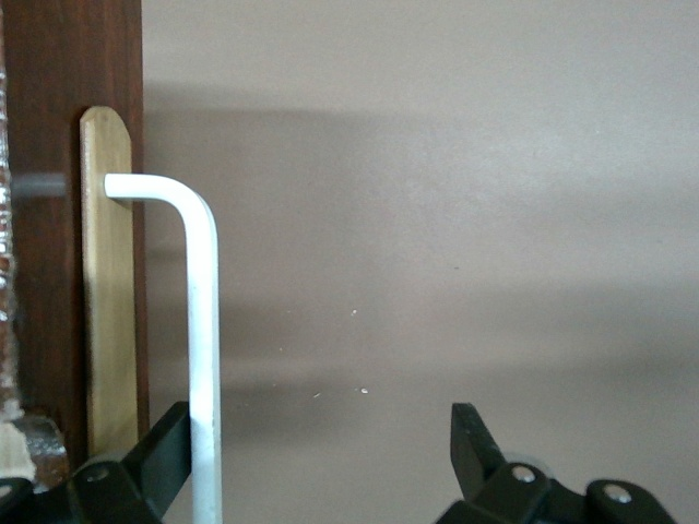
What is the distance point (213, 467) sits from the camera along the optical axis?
137 mm

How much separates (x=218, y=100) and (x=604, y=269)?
288 millimetres

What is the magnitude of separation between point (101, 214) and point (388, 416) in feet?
0.73

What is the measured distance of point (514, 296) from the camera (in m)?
0.29

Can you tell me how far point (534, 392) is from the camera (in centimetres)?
29.7

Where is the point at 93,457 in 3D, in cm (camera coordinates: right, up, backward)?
(-8.1, -5.9, -13.0)

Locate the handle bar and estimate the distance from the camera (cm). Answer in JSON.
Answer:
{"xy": [202, 329], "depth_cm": 13.1}

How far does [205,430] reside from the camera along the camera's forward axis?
0.446 ft

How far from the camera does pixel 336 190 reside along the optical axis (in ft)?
0.93

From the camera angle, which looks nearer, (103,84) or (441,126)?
(103,84)

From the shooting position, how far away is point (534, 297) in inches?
11.59

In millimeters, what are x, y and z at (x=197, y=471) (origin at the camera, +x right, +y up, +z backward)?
(-50, -66, -136)

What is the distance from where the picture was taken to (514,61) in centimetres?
28.7

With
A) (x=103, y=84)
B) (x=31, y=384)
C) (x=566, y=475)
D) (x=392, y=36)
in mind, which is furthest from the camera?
(x=566, y=475)

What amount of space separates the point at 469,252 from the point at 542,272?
5.4 cm

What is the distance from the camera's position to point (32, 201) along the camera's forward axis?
4.44 inches

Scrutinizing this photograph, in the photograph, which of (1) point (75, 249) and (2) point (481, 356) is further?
(2) point (481, 356)

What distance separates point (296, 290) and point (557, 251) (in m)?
0.18
